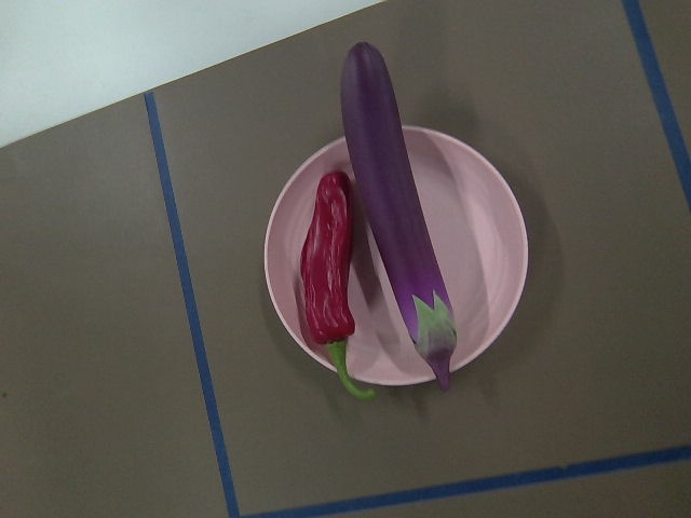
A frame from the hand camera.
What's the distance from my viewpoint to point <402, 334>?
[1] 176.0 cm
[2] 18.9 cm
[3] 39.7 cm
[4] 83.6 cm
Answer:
[3]
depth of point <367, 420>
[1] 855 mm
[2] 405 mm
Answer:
[2]
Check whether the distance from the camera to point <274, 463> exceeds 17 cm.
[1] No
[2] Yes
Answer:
[2]
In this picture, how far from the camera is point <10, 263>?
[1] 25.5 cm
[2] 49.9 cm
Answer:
[2]
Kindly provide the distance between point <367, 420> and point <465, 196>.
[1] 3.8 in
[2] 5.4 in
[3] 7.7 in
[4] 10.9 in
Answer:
[3]
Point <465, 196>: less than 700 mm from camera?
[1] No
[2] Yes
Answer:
[2]
